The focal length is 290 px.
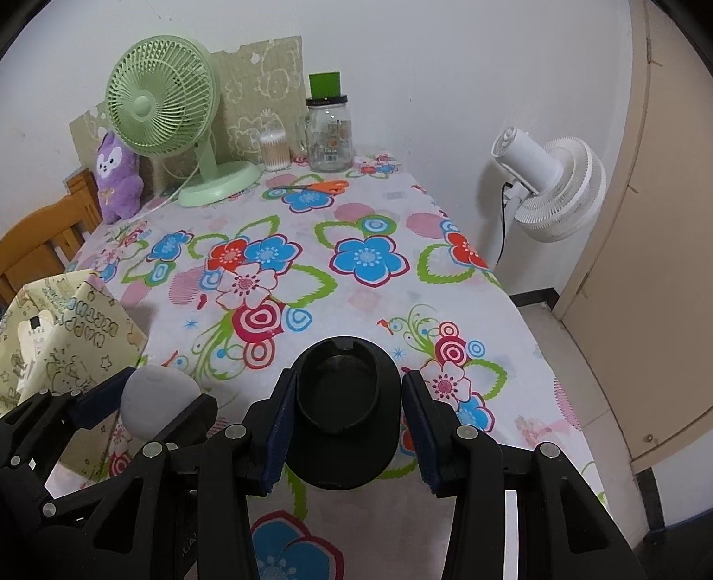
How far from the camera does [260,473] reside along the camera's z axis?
0.06 meters

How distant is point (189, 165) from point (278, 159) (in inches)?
9.08

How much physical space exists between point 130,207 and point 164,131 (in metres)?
0.25

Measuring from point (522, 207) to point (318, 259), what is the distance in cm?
54.8

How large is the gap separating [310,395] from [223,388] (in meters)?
0.12

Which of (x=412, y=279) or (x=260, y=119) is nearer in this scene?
(x=412, y=279)

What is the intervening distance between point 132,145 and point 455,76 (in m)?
0.66

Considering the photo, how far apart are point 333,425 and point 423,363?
12.1 cm

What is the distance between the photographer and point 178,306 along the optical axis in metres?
0.26

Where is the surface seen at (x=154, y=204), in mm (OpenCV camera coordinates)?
(-429, -189, 479)

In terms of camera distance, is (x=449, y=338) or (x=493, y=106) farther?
(x=493, y=106)

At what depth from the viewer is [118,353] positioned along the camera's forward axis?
0.18 meters

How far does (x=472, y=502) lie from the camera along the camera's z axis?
47mm

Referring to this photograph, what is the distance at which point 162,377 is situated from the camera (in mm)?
124

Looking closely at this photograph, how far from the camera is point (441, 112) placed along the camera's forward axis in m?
0.56

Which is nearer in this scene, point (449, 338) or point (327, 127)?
point (449, 338)

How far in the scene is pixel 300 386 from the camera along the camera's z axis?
0.363 feet

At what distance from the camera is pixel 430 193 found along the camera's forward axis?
27.81 inches

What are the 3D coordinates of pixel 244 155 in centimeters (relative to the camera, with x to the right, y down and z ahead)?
(-24.8, -30.4, 55.2)

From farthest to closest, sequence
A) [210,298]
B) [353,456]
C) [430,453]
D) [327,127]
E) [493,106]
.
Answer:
[493,106] → [327,127] → [210,298] → [353,456] → [430,453]

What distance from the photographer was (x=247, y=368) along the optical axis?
0.21 m

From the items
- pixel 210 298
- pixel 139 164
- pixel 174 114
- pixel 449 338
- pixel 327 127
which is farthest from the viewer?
pixel 139 164

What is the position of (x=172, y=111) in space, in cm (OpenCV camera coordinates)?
(-25.7, -25.8, 28.3)
